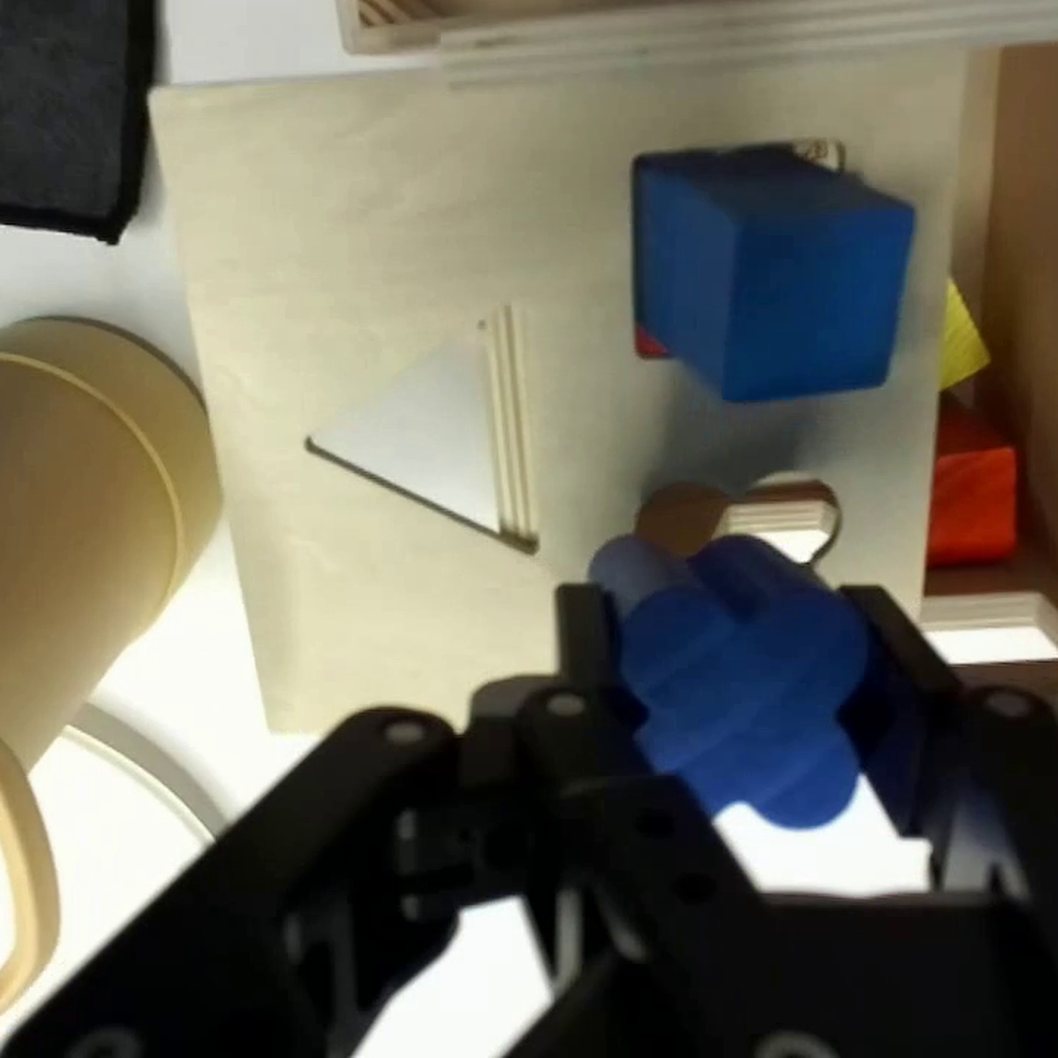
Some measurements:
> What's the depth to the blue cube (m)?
About 0.149 meters
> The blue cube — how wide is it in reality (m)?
About 0.043 meters
